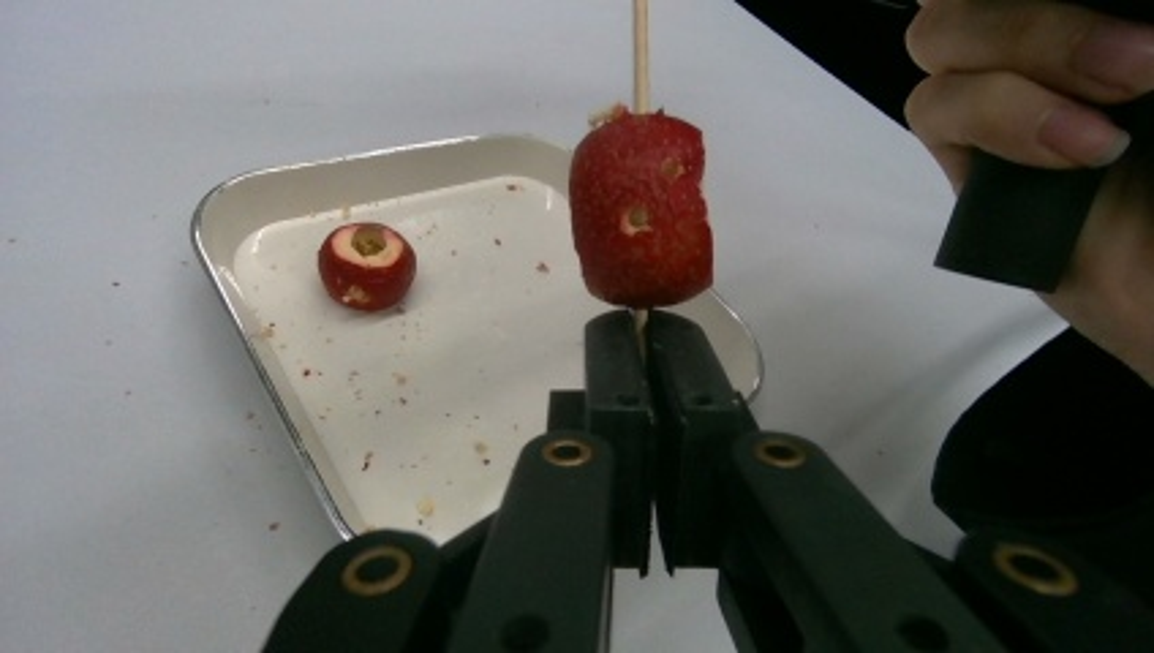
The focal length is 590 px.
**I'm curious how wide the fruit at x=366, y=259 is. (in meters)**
around 0.028 m

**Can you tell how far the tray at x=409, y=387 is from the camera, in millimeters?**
around 177 mm

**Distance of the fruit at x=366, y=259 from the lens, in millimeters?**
around 180 mm

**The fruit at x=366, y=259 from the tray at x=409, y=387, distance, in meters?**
around 0.042 m

